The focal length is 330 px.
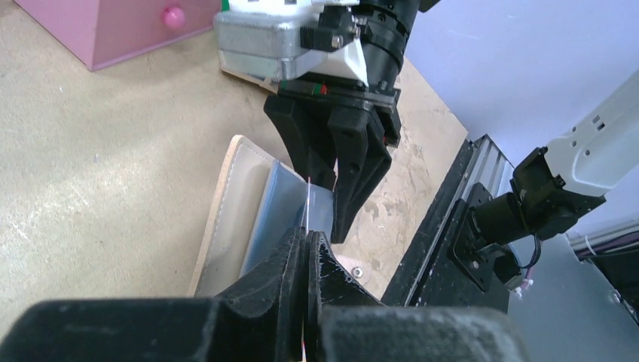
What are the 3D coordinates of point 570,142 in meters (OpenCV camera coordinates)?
(0.266, -0.042, 0.346)

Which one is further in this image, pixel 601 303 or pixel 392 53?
pixel 601 303

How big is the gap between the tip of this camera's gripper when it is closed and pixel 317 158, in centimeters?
9.4

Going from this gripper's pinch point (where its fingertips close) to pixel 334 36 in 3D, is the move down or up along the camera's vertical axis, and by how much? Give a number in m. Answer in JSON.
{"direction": "up", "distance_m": 0.087}

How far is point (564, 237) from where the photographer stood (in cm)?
67.2

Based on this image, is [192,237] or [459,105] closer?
[192,237]

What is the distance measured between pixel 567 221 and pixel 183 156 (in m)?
0.414

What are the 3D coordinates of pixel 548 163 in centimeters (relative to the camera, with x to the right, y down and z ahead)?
(25.8, -2.2, 36.9)

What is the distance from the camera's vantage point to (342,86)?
0.188 meters

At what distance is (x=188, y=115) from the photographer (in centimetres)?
28.5

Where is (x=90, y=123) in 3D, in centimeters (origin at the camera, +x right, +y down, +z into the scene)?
(-16.9, -4.3, 23.2)

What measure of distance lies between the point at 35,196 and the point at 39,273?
0.047m

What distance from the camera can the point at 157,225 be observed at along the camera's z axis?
0.226 m

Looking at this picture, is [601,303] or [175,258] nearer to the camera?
[175,258]

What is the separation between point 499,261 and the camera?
453 millimetres

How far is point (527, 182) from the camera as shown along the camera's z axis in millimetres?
395

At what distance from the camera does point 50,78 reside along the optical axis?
0.759 ft

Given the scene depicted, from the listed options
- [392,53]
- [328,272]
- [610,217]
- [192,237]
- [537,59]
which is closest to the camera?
[328,272]

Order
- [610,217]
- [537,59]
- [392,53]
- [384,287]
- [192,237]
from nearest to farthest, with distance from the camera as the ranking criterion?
1. [392,53]
2. [192,237]
3. [384,287]
4. [537,59]
5. [610,217]

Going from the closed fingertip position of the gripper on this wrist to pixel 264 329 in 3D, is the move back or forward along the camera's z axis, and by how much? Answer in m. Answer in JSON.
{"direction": "back", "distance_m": 0.105}

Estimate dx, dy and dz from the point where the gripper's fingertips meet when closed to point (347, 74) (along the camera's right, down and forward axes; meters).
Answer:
(0.020, -0.084, 0.031)

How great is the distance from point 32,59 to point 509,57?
69.2 cm

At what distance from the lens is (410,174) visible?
17.86 inches

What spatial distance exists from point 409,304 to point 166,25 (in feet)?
1.157

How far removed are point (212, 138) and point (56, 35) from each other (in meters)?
0.134

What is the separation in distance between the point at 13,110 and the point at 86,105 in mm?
40

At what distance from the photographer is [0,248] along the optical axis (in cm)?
17.4
